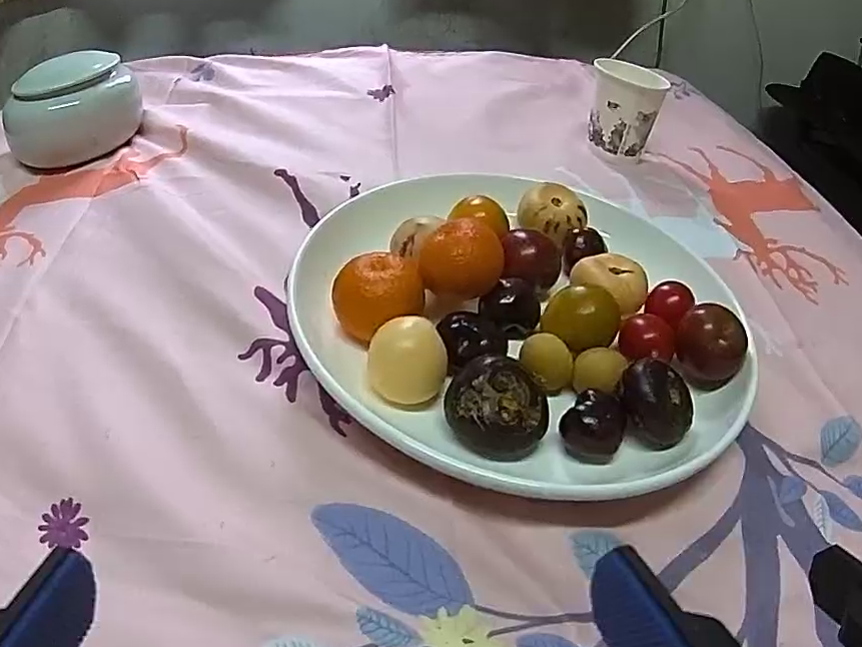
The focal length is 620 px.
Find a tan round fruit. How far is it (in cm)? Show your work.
Location: (403, 351)
Endpoints: (407, 316), (407, 406)
Apparent size = 406 - 316 = 90 px
Physical size: about 4.0 cm
Depth = focal length * physical size / apparent size = 620 * 4.0 / 90 = 27.6 cm
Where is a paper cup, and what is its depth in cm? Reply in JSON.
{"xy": [632, 93], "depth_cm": 44.0}
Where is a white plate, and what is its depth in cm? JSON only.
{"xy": [365, 224], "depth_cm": 36.9}
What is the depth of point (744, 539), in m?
0.232
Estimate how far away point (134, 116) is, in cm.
52.6
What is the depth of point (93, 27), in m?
1.033
